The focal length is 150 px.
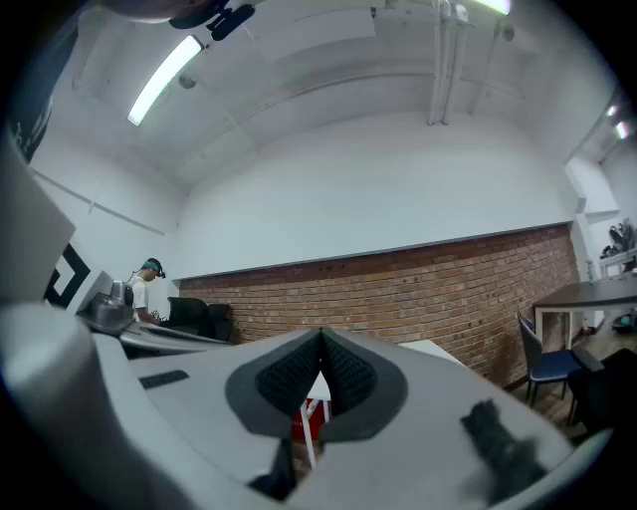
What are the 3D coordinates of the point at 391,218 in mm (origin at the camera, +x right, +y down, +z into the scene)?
(530, -265, 1041)

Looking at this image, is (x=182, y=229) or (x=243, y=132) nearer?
(x=243, y=132)

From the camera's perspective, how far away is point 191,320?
83.5 centimetres

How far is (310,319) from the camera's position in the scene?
116.3cm

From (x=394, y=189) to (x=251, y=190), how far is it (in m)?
1.514

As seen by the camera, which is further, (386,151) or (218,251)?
(218,251)

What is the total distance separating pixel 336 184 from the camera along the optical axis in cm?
126.0

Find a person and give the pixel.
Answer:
(142, 292)

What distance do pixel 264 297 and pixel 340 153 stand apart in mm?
1603

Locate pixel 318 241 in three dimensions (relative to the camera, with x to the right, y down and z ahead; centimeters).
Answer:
(-1.8, -10.0, 116.6)

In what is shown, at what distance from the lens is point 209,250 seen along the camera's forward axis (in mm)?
1572

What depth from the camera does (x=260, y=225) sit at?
1.397 meters

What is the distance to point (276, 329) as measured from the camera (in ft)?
4.007

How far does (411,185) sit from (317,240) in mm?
900

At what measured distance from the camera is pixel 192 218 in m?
1.940

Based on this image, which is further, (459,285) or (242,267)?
(242,267)

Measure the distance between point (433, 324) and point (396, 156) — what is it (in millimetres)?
1445

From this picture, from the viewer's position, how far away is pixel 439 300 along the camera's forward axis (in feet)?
2.992
